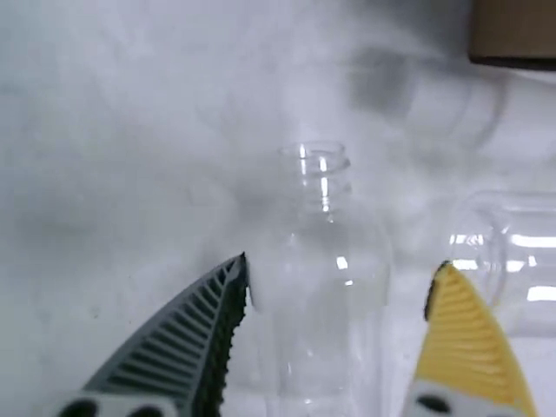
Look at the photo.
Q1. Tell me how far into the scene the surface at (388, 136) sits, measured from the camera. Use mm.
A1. 125mm

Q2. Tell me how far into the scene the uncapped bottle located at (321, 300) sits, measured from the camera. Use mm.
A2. 137mm

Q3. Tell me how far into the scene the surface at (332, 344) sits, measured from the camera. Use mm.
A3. 143mm

